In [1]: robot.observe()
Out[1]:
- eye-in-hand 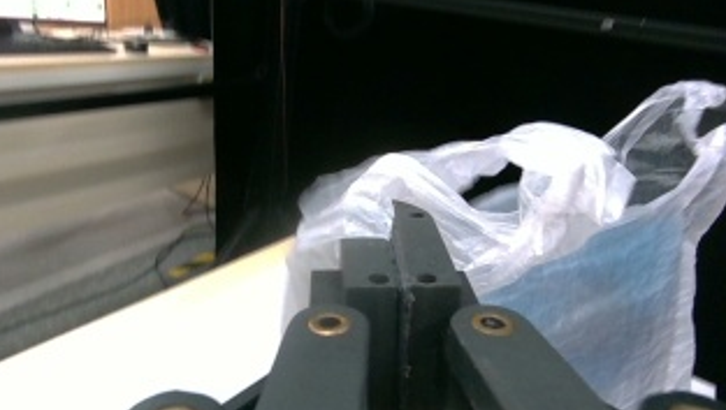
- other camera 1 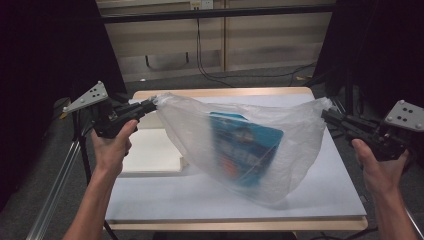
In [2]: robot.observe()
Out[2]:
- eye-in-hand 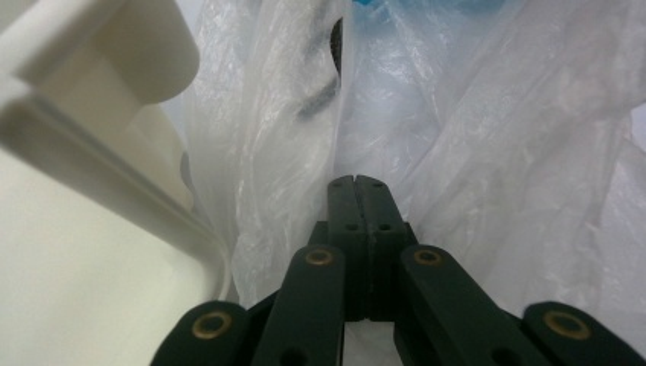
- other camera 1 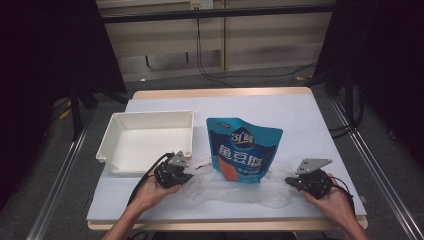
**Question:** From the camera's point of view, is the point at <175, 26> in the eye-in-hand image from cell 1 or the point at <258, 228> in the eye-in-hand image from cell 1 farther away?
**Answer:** the point at <175, 26> in the eye-in-hand image from cell 1

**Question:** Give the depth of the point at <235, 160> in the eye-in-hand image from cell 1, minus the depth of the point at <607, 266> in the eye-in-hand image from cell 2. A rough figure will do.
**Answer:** 1.5 meters

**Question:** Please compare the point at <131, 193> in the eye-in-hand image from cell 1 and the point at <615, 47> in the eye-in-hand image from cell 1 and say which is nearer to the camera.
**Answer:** the point at <615, 47> in the eye-in-hand image from cell 1

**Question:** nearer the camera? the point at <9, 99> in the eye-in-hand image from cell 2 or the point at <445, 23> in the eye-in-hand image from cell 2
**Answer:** the point at <9, 99> in the eye-in-hand image from cell 2

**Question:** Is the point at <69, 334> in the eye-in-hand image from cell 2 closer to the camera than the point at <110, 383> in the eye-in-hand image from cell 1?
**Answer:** yes

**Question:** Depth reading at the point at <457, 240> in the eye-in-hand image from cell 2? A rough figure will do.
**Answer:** 0.1 meters

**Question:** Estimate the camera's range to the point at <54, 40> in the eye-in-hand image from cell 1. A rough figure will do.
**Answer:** 1.6 meters

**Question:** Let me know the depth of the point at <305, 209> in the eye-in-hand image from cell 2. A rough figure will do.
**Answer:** 0.1 meters

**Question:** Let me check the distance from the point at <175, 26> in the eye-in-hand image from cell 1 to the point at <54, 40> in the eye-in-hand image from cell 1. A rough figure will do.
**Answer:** 0.7 meters

